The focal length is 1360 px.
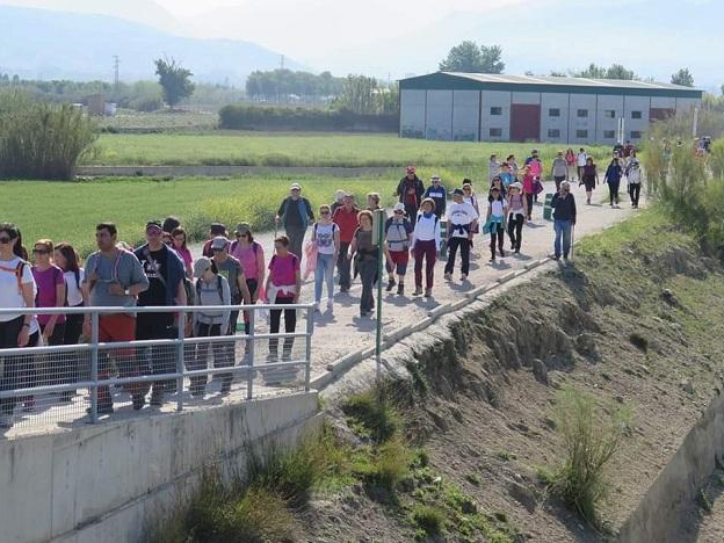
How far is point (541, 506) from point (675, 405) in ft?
25.9

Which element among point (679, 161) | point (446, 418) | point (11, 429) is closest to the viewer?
point (11, 429)

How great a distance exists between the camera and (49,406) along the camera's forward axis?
9.97m

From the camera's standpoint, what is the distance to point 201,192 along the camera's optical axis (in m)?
48.7

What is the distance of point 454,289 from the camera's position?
22.3 metres

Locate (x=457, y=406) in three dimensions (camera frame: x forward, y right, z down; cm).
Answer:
(1714, 121, 171)

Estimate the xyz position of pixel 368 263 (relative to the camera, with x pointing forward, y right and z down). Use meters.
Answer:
(19.05, 0.09, -0.11)

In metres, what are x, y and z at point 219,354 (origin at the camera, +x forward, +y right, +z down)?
(12.40, -1.30, 0.76)

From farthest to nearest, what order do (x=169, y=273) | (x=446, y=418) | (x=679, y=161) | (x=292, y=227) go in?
(x=679, y=161) → (x=292, y=227) → (x=446, y=418) → (x=169, y=273)

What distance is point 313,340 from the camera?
55.8ft

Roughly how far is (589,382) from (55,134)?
41296mm

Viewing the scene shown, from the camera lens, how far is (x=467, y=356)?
1885 centimetres

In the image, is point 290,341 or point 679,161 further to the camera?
point 679,161

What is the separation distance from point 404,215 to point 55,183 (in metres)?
37.1

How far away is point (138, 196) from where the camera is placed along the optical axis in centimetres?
4696

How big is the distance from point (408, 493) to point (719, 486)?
10.1 metres

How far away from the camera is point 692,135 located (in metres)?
57.3

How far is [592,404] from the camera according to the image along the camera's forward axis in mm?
19160

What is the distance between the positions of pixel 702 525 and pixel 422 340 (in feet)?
18.8

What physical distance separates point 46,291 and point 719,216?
3035 cm

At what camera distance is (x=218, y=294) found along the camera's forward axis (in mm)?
13123

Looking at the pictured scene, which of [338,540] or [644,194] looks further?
[644,194]

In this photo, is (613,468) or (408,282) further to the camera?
(408,282)
